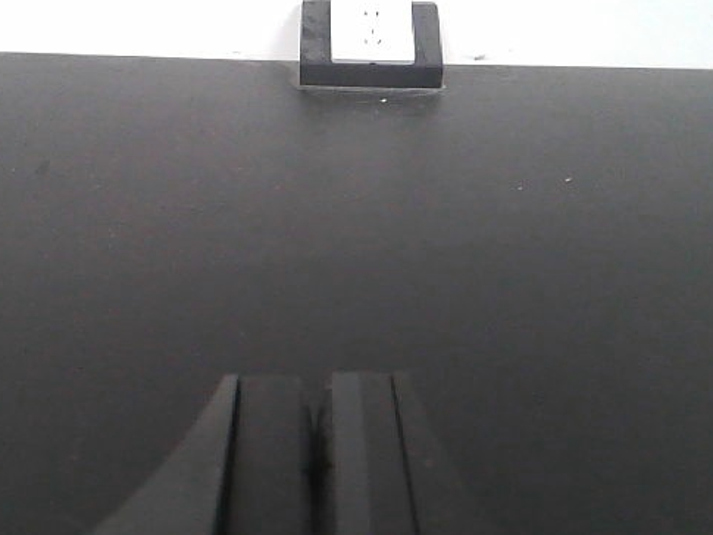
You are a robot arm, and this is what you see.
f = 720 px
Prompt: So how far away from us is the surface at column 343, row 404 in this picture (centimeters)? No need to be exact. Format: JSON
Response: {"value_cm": 10}

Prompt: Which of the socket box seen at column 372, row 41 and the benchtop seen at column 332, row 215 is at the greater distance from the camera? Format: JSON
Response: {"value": "socket box"}

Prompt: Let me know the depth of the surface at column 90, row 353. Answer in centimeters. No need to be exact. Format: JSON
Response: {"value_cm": 36}

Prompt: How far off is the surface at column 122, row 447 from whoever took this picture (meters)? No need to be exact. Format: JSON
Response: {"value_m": 0.30}

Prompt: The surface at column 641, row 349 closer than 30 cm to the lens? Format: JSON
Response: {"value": false}

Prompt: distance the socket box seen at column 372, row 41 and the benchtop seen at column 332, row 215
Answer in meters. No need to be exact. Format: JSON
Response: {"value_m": 0.31}

